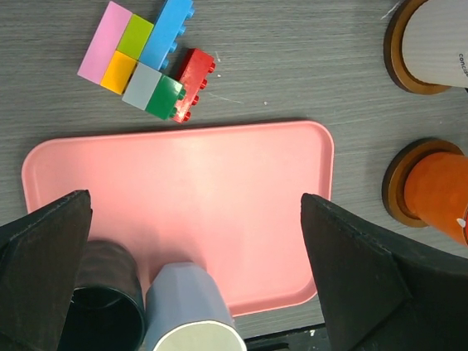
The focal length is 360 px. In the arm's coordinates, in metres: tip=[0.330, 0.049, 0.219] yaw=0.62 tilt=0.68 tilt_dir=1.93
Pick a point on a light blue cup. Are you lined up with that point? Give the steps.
Light blue cup: at (189, 319)
Spot straight below the gripper: (153, 126)
Gap right in the picture ≈ 0.016 m
Gap up in the picture ≈ -0.136 m
Picture right, in the arm's axes = (cos(yaw), sin(yaw)) = (cos(0.62), sin(0.62)) = (0.814, 0.581)
Picture up, in the arm's axes = (-sin(yaw), cos(yaw)) = (-0.581, 0.814)
Move = gap right · picture right + gap up · picture up = 0.016 · (0.814, 0.581) + (-0.136) · (-0.581, 0.814) = (0.092, -0.101) m
Target = tip + move = (0.330, 0.049) + (0.092, -0.101) = (0.422, -0.052) m
Distance to move = √(0.092² + (-0.101)²) = 0.137 m
Lined up (within 0.02 m)? 0.137 ≥ 0.02, so no
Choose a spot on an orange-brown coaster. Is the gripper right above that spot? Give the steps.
Orange-brown coaster: at (423, 147)
Spot straight below the gripper: (153, 126)
Gap right in the picture ≈ 0.303 m
Gap up in the picture ≈ -0.030 m
Picture right, in the arm's axes = (cos(yaw), sin(yaw)) = (cos(0.62), sin(0.62)) = (0.814, 0.581)
Picture up, in the arm's axes = (-sin(yaw), cos(yaw)) = (-0.581, 0.814)
Move = gap right · picture right + gap up · picture up = 0.303 · (0.814, 0.581) + (-0.030) · (-0.581, 0.814) = (0.264, 0.152) m
Target = tip + move = (0.330, 0.049) + (0.264, 0.152) = (0.594, 0.201) m
Distance to move = √(0.264² + 0.152²) = 0.305 m
Lined up (within 0.02 m)? 0.305 ≥ 0.02, so no
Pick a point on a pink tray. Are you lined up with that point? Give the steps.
Pink tray: at (196, 189)
Spot straight below the gripper: (153, 126)
Gap right in the picture ≈ 0.043 m
Gap up in the picture ≈ -0.067 m
Picture right, in the arm's axes = (cos(yaw), sin(yaw)) = (cos(0.62), sin(0.62)) = (0.814, 0.581)
Picture up, in the arm's axes = (-sin(yaw), cos(yaw)) = (-0.581, 0.814)
Move = gap right · picture right + gap up · picture up = 0.043 · (0.814, 0.581) + (-0.067) · (-0.581, 0.814) = (0.074, -0.030) m
Target = tip + move = (0.330, 0.049) + (0.074, -0.030) = (0.404, 0.019) m
Distance to move = √(0.074² + (-0.030)²) = 0.080 m
Lined up (within 0.02 m)? 0.080 ≥ 0.02, so no
